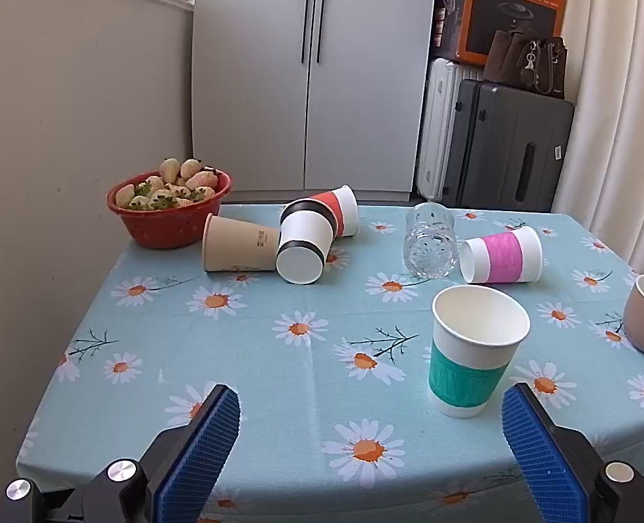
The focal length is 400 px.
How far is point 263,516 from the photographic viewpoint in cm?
26.2

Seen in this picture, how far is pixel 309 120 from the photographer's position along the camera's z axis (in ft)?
5.541

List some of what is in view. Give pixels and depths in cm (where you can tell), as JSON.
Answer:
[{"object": "red cup", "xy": [339, 209], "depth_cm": 54.0}, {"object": "pink-banded cup", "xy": [503, 255], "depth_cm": 45.0}, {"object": "tan cup", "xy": [238, 244], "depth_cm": 46.1}, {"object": "green-banded paper cup", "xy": [473, 348], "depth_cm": 25.5}, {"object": "clear glass", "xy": [431, 240]}, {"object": "daisy cloth", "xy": [306, 345], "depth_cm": 38.1}]

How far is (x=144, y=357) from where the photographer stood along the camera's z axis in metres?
0.355

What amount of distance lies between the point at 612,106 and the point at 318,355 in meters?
1.301

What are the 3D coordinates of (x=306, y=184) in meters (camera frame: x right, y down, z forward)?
(-0.076, -0.353, 1.839)

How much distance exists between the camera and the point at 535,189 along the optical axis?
4.359 ft

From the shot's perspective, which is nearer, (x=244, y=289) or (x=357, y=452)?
(x=357, y=452)

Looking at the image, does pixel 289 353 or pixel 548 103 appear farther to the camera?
pixel 548 103

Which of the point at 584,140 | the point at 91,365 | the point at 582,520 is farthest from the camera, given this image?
the point at 584,140

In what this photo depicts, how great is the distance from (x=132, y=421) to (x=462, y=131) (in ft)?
4.736

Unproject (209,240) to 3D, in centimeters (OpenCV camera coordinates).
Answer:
(-12.9, -2.5, 45.2)

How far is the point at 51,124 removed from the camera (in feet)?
2.195

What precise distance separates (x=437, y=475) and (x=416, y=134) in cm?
169.2

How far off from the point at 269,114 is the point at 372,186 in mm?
584

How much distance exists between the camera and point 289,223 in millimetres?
486

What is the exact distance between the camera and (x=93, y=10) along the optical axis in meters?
0.714

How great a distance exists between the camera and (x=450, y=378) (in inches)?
11.11
